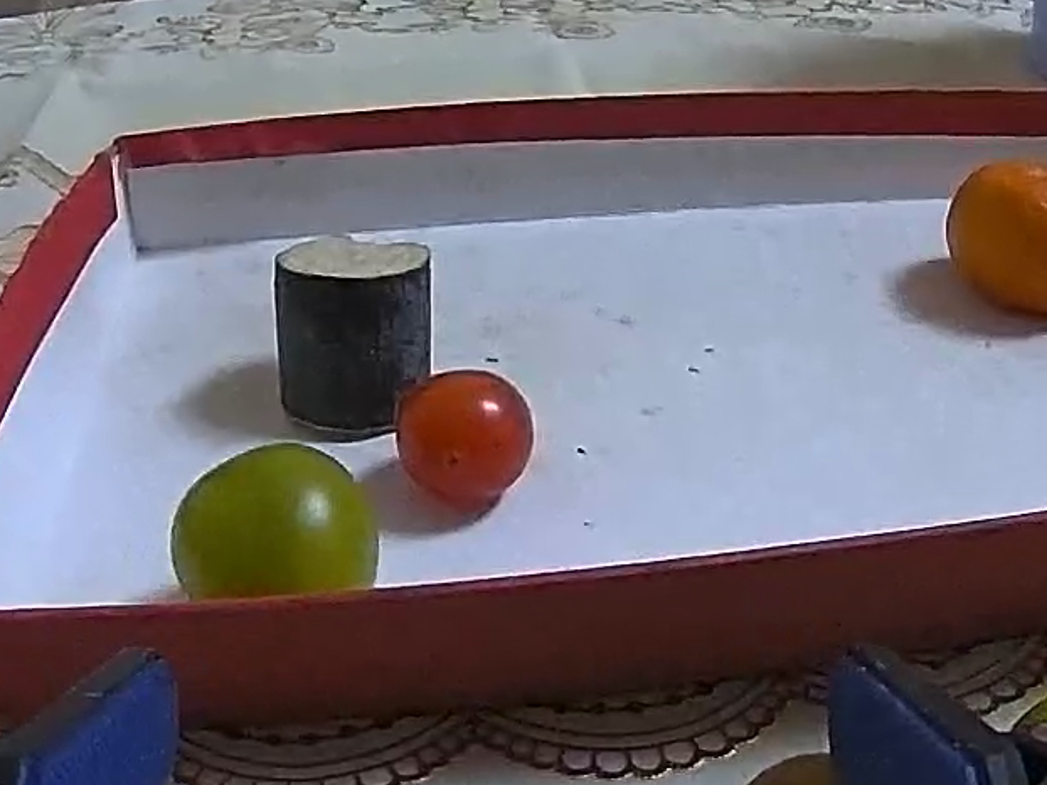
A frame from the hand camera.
Question: Of the red tomato at pixel (463, 438) and the green fruit at pixel (275, 523), how many sit further left in the photo than the green fruit at pixel (275, 523): none or one?
Answer: None

Question: Would moving the red tomato at pixel (463, 438) a bit to the right, as the camera sees it, bring it sideways closer to the green fruit at pixel (275, 523)?
Answer: No

Question: Would a gripper entering from the left border of the photo reach the red tray at pixel (687, 620) sooner than one entering from the right border?
Answer: No

